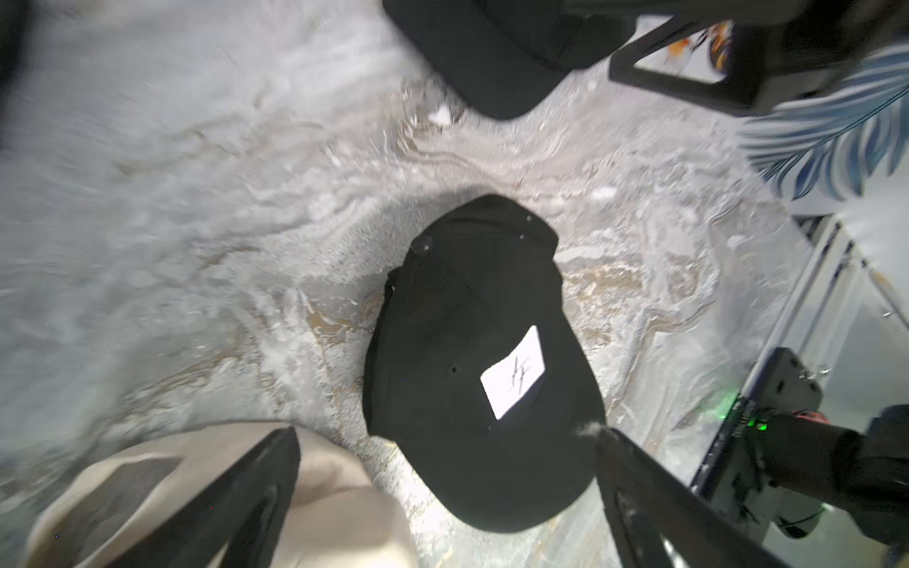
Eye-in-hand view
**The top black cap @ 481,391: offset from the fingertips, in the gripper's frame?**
2.0cm right / 6.3cm down / 8.0cm forward

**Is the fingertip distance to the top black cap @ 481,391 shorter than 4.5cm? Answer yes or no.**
no

